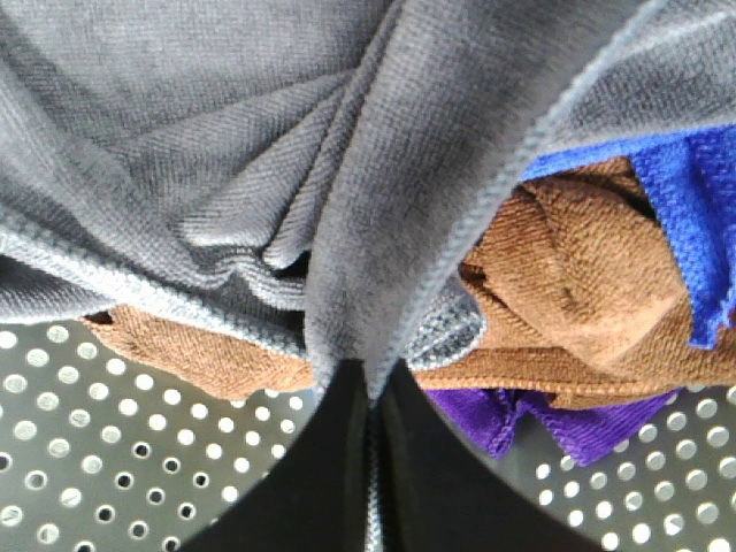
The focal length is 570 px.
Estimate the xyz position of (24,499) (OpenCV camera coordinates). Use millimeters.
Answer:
(-95, 69, 159)

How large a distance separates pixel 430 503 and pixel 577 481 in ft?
0.54

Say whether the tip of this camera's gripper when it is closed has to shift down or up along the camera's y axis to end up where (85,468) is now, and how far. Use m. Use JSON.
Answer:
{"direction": "down", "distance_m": 0.033}

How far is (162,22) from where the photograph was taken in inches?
5.35

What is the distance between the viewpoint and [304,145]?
0.14 metres

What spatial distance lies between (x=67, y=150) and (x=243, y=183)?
0.132 feet

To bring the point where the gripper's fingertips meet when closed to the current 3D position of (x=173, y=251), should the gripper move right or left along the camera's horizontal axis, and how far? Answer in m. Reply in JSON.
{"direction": "left", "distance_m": 0.048}

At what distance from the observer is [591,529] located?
0.647ft

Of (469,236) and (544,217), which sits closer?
(469,236)

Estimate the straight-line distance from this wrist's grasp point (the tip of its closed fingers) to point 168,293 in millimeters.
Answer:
56

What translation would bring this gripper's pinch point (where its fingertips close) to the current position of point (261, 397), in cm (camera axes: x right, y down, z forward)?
(-3.9, 2.3, 9.3)

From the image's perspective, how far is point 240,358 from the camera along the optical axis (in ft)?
0.59

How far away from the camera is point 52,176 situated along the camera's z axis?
0.13 meters

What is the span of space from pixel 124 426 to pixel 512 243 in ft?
0.44

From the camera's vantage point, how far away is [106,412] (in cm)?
18.1

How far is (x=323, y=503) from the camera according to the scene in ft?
0.22

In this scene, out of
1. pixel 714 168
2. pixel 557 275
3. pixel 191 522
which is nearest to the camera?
pixel 714 168

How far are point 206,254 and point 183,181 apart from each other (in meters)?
0.02

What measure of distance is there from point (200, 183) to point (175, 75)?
0.089 feet

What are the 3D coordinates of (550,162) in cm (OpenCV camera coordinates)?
(4.8, -2.3, 14.7)

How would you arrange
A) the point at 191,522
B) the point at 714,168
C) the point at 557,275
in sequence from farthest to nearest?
1. the point at 191,522
2. the point at 557,275
3. the point at 714,168

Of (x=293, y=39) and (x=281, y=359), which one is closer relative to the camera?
(x=293, y=39)

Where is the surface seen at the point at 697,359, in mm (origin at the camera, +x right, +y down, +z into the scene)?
(91, 30, 156)

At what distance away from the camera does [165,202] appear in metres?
0.14

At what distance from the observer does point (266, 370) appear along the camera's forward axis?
7.14 inches

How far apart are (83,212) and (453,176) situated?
0.286ft

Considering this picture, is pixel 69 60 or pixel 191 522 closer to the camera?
pixel 69 60
